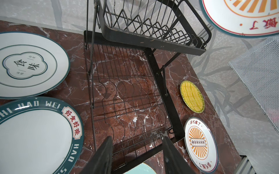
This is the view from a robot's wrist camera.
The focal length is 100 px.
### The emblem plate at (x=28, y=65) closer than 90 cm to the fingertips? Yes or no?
Yes.

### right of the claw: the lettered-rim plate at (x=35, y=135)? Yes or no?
No.

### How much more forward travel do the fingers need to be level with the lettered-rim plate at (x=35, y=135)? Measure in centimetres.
9.0 cm.

